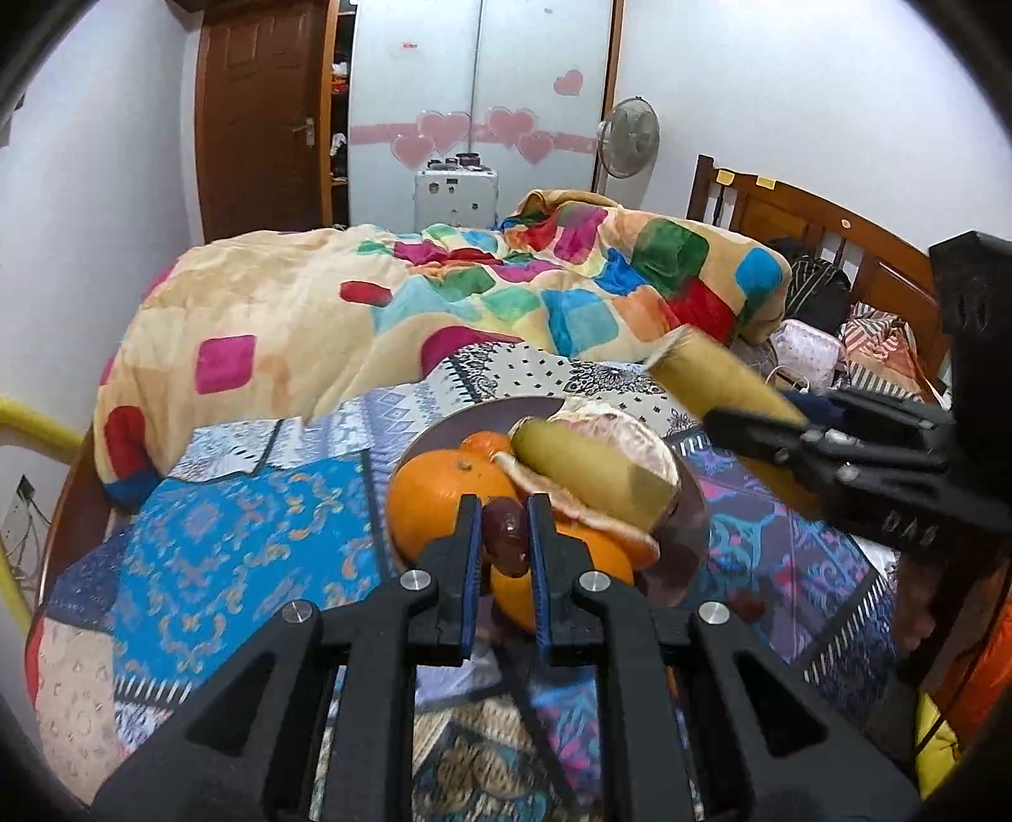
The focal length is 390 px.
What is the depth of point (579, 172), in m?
1.907
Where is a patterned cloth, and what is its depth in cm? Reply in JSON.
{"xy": [209, 557], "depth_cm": 18.1}
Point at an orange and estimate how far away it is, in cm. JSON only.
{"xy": [437, 500], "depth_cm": 17.0}
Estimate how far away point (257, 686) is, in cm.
4.5
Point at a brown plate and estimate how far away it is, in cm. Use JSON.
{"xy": [696, 506], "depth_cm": 21.9}
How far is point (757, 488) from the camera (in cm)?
25.6
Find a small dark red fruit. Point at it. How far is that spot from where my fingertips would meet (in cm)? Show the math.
Where the fingertips would meet: pixel (506, 509), depth ≈ 13.1 cm
Small dark red fruit: pixel (505, 545), depth ≈ 11.3 cm
Forward = object depth - fingertip depth = 11.3 - 13.1 = -1.8 cm
Right of the fingertips ≈ -0.1 cm
Down from the fingertips ≈ 0.7 cm
Distance = √(forward² + right² + down²) = √((-1.8)² + (-0.1)² + 0.7²) = 1.9 cm
